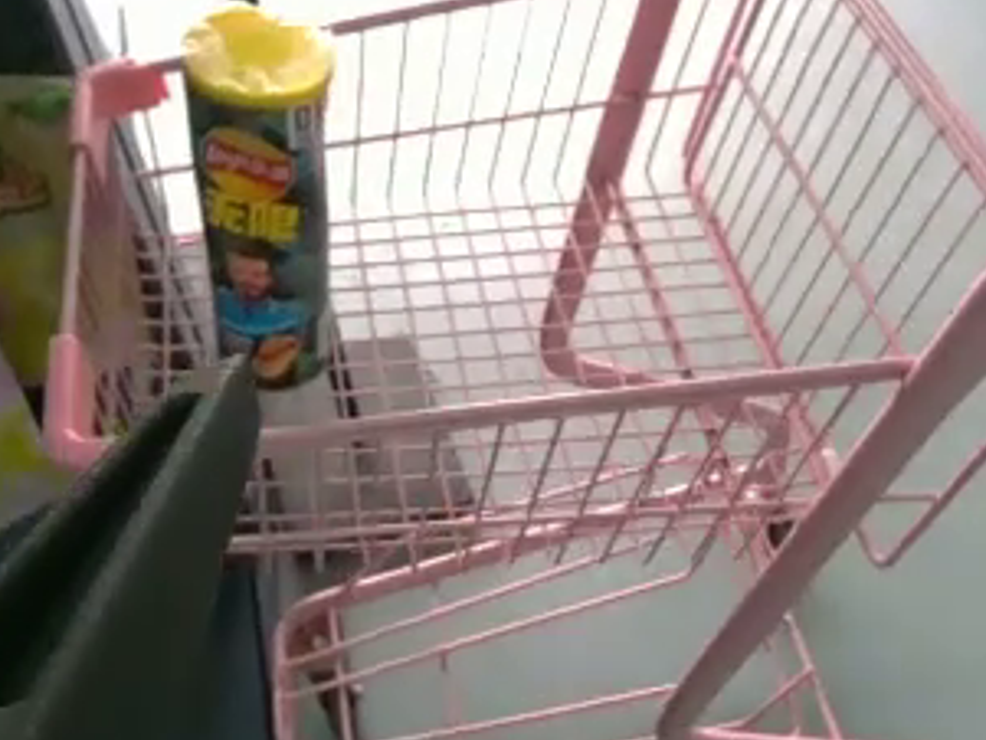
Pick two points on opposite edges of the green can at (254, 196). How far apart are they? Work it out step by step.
Actual size ≈ 6.0 cm
Opposite edges: (201, 196), (322, 196)
Size in pixels = 322 - 201 = 121 px
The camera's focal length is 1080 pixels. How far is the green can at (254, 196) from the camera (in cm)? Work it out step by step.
Distance = focal length × actual size / size in pixels = 1080 × 6.0 / 121 = 53.6 cm
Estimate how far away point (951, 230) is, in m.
1.67
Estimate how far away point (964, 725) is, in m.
1.20
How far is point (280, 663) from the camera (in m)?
1.04
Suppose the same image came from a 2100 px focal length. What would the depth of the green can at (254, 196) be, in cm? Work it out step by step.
Distance = focal length × actual size / size in pixels = 2100 × 6.0 / 121 = 104.1 cm
